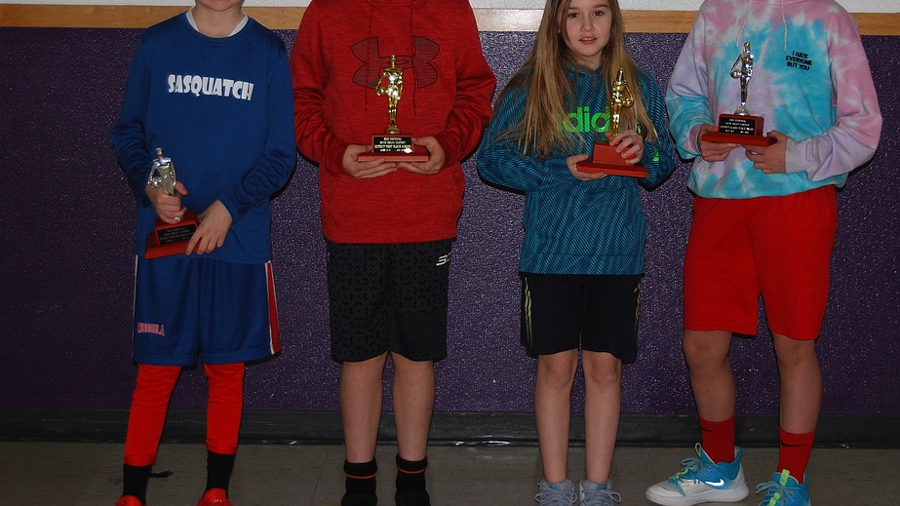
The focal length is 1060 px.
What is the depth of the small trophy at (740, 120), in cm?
273.0
